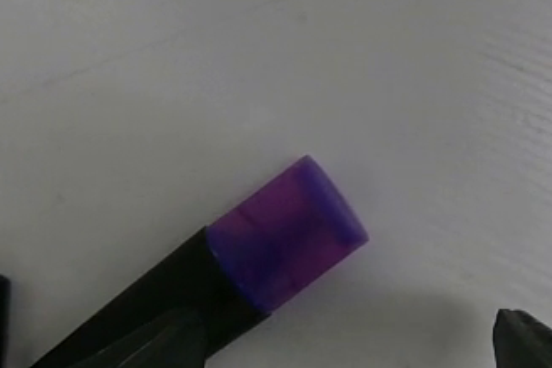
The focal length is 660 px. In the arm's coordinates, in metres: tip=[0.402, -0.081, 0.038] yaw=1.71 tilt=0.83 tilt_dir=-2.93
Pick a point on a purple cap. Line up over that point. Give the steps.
Purple cap: pixel (294, 228)
Going straight down, the gripper lands at: (357, 308)
Gap right in the image ≈ -0.013 m
Gap up in the image ≈ 0.021 m
Image right, in the arm's axes = (cos(yaw), sin(yaw)) = (cos(1.71), sin(1.71)) = (-0.139, 0.990)
Image up, in the arm's axes = (-sin(yaw), cos(yaw)) = (-0.990, -0.139)
Move = gap right × image right + gap up × image up = -0.013 × (-0.139, 0.990) + 0.021 × (-0.990, -0.139) = (-0.019, -0.016) m
Goal = tip + move = (0.402, -0.081) + (-0.019, -0.016) = (0.383, -0.097) m
Distance to move = √((-0.019)² + (-0.016)²) = 0.025 m
Already lined up (within 0.02 m)? 0.025 ≥ 0.02, so no
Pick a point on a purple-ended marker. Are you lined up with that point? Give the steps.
Purple-ended marker: pixel (254, 259)
Going straight down, the gripper lands at: (357, 308)
Gap right in the image ≈ -0.023 m
Gap up in the image ≈ 0.013 m
Image right, in the arm's axes = (cos(yaw), sin(yaw)) = (cos(1.71), sin(1.71)) = (-0.139, 0.990)
Image up, in the arm's axes = (-sin(yaw), cos(yaw)) = (-0.990, -0.139)
Move = gap right × image right + gap up × image up = -0.023 × (-0.139, 0.990) + 0.013 × (-0.990, -0.139) = (-0.010, -0.025) m
Goal = tip + move = (0.402, -0.081) + (-0.010, -0.025) = (0.392, -0.106) m
Distance to move = √((-0.010)² + (-0.025)²) = 0.027 m
Lined up (within 0.02 m)? 0.027 ≥ 0.02, so no
